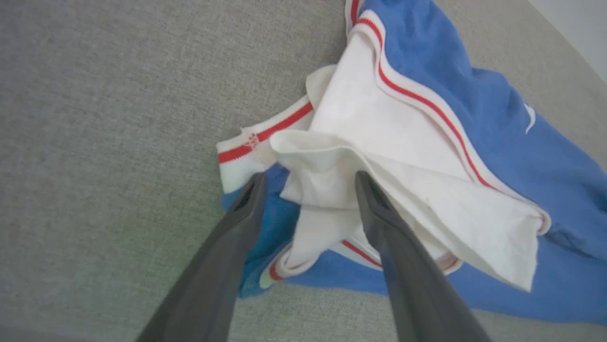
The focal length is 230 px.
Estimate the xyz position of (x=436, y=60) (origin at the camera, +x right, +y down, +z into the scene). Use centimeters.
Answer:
(9.1, -6.9, 15.5)

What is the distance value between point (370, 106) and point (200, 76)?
0.091 meters

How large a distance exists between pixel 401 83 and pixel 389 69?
12 mm

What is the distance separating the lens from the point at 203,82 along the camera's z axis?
4.42 inches

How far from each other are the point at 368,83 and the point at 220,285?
0.122 m

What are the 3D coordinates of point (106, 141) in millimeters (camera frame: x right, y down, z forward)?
(-83, -9, 97)

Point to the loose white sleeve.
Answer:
[380,157]

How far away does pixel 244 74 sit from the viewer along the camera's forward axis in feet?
0.392

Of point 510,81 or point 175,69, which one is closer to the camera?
point 175,69

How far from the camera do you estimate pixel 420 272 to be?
0.062m

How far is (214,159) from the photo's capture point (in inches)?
4.32

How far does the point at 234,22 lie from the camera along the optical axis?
4.81 inches

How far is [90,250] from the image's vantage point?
0.309 feet

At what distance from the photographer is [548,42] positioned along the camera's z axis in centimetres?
27.7

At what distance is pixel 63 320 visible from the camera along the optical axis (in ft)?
0.298

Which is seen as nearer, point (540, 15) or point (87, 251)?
point (87, 251)

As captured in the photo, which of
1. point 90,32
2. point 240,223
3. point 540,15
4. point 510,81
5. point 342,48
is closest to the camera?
point 240,223

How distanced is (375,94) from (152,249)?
13.8 cm
